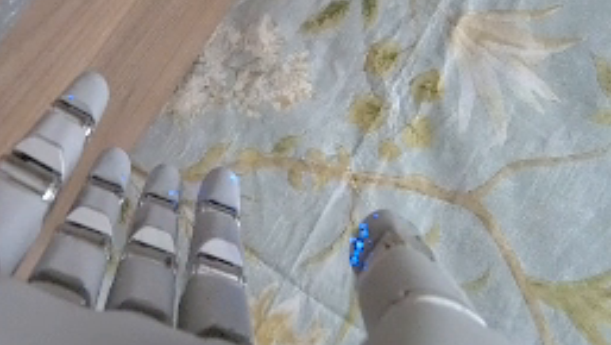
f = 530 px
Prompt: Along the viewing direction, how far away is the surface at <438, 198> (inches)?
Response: 18.6 inches

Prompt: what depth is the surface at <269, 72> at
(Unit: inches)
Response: 19.4 inches

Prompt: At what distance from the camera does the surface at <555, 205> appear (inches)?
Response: 18.7 inches

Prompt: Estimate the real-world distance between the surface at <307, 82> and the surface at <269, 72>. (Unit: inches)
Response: 1.4 inches

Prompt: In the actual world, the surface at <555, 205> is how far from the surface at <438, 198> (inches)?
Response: 3.4 inches

